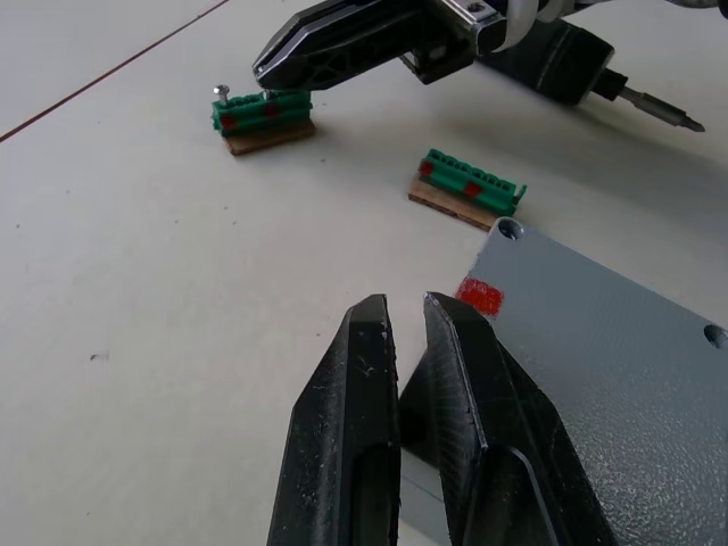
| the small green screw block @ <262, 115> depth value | 8.3 inches |
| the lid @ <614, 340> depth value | 4.4 inches |
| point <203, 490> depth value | 5.1 inches |
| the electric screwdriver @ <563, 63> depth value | 10.2 inches |
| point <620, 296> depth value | 4.8 inches |
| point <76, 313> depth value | 6.1 inches |
